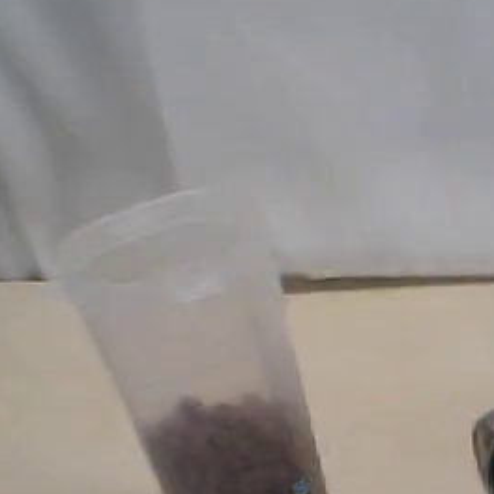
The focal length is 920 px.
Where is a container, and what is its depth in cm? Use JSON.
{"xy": [171, 279], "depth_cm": 30.9}
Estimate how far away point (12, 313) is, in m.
0.764
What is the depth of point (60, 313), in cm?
74.0
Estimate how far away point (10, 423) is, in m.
0.599
